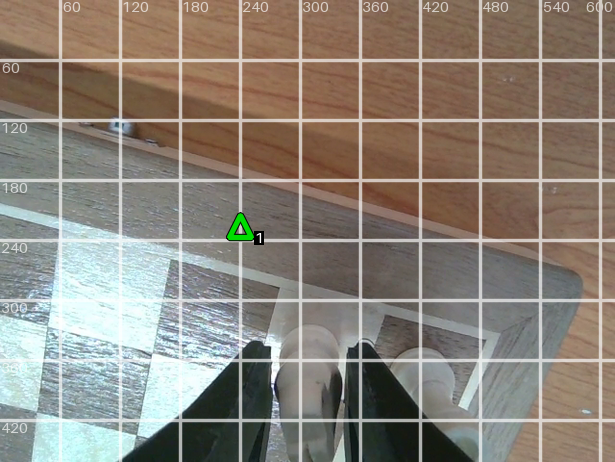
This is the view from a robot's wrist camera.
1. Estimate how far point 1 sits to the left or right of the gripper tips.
1.9 centimetres to the left
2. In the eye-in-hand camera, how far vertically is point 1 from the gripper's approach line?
2.9 centimetres up
